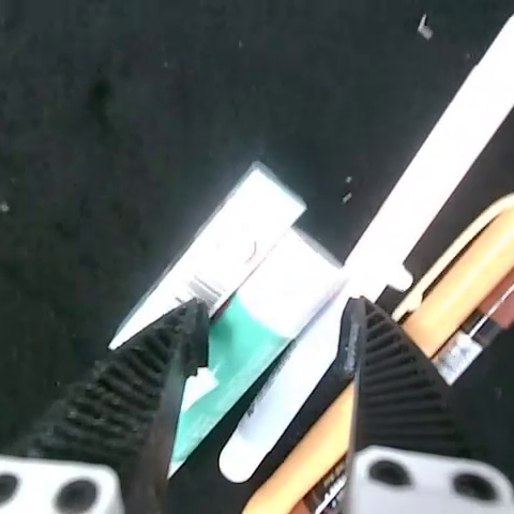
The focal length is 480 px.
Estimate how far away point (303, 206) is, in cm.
11.9
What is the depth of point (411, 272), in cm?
13.0
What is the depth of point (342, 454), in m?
0.14
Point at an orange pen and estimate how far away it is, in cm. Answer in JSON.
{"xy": [485, 252], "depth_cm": 12.2}
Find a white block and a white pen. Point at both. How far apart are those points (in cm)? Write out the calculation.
White block: pixel (223, 252), depth ≈ 12.4 cm
White pen: pixel (448, 161), depth ≈ 11.7 cm
Offset across the image ≈ 5.9 cm
Depth offset = 12.4 − 11.7 = 0.7 cm
Straight-line distance = √(offset across the image² + depth offset²) = √(5.9² + 0.7²) = 5.9 cm
